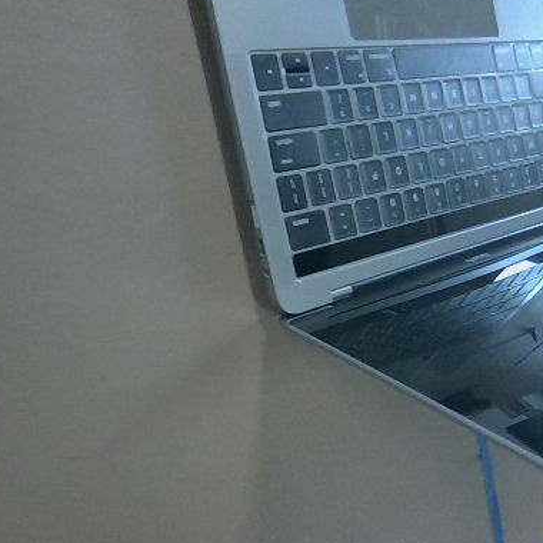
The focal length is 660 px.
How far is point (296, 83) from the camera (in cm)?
31.6
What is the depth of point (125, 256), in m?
0.270
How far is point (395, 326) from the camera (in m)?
0.318
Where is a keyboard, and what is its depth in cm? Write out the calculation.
Location: (390, 139)
Endpoints: (403, 45), (437, 232)
Size in pixels = sqrt((437 - 403)^2 + (232 - 45)^2) = 190 px
Physical size: about 10.3 cm
Distance from the camera = focal length * physical size / size in pixels = 660 * 10.3 / 190 = 35.8 cm
